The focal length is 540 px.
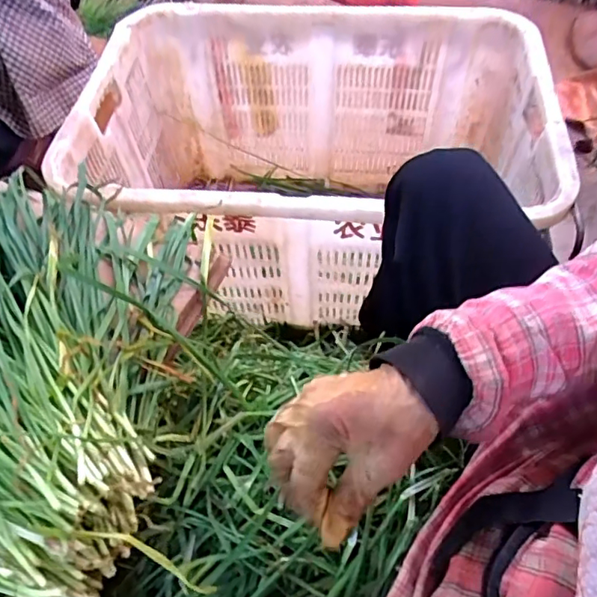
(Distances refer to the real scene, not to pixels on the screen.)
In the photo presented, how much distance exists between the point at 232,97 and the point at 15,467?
0.839 meters

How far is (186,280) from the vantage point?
525 mm

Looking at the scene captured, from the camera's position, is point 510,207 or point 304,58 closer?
point 510,207

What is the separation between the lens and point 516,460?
438mm

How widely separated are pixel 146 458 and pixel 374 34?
2.514 feet

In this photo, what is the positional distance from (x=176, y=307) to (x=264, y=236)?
0.754ft

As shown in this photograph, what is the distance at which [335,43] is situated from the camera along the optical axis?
0.916 m

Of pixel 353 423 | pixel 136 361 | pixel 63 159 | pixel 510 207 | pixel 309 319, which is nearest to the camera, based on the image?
pixel 353 423

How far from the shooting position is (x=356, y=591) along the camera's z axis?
1.629 ft

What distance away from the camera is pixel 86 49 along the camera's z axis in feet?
3.190

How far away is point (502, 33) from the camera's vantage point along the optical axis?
831mm

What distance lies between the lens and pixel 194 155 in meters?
1.112

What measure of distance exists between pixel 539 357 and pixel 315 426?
14.9cm

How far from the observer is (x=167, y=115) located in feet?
3.318

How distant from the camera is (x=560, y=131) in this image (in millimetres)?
694

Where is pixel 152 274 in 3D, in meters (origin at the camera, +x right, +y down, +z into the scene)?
(-0.143, -0.023, 0.524)

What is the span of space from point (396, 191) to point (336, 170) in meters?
0.611

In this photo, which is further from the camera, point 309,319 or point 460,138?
point 460,138

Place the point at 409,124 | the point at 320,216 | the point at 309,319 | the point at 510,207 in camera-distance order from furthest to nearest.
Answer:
the point at 409,124 → the point at 309,319 → the point at 320,216 → the point at 510,207

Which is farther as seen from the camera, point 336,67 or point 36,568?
point 336,67

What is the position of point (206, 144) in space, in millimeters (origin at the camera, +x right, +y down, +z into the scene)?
(-186, -311, 1091)

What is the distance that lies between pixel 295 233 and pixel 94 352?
332mm

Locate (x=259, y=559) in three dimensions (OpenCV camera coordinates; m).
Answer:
(-0.037, 0.243, 0.496)
